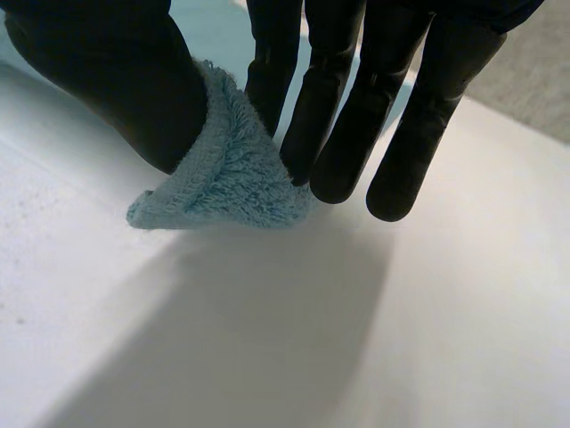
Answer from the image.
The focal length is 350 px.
lens-to-point at (565, 160) distance: 17.9 inches
lens-to-point at (544, 132) distance: 21.1 inches
lens-to-point at (503, 133) distance: 18.4 inches
lens-to-point at (496, 120) distance: 20.1 inches
